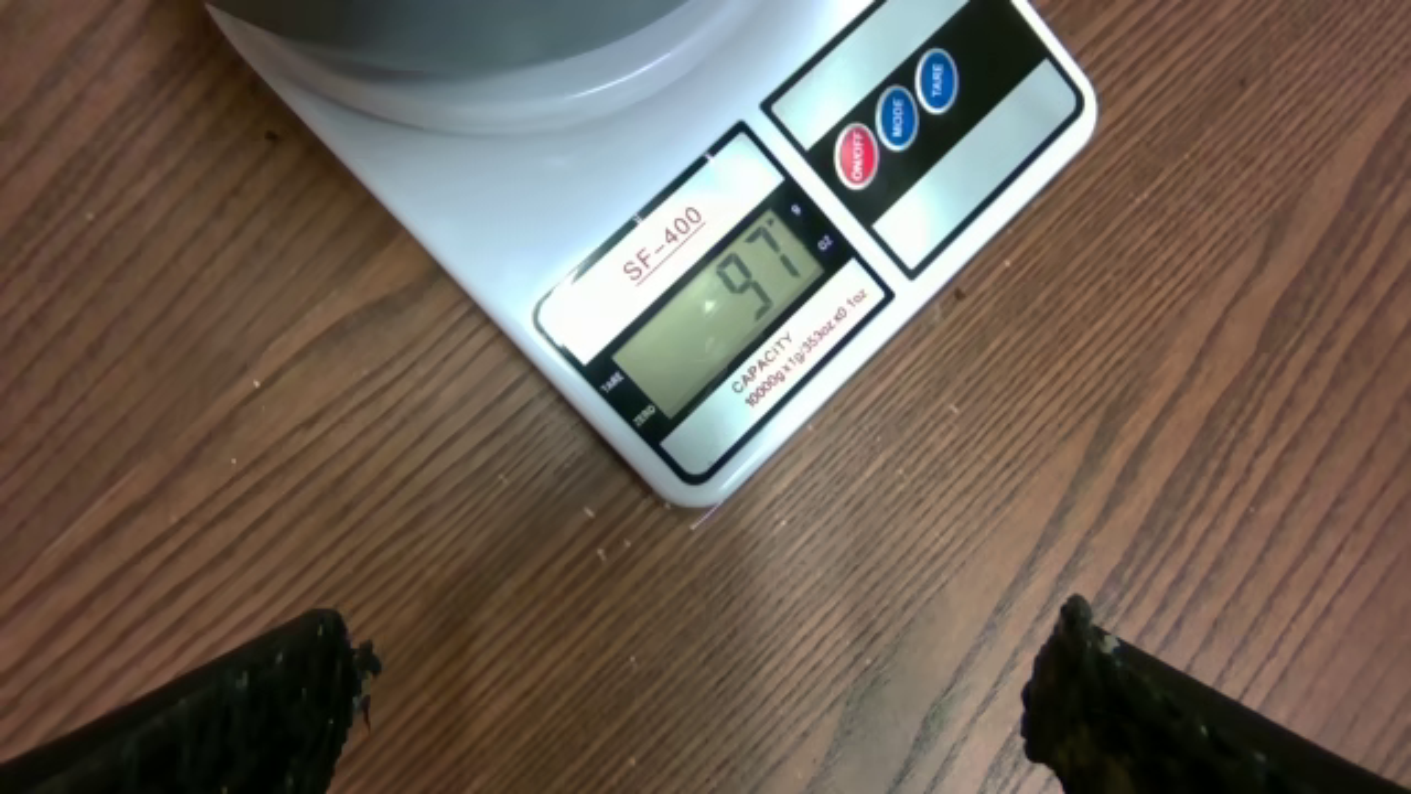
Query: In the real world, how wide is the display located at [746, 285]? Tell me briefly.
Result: In reality, the display located at [746, 285] is 19mm wide.
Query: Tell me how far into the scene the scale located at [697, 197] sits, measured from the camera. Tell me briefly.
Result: Measured from the camera, the scale located at [697, 197] is 166mm away.
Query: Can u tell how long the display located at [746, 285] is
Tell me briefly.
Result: Lengthwise, the display located at [746, 285] comes in at around 51mm.
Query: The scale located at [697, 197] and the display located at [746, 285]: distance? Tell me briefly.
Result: The estimated distance from the display located at [746, 285] to the scale located at [697, 197] is 23mm.
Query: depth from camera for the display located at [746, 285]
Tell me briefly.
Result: Measured from the camera, the display located at [746, 285] is 168mm away.
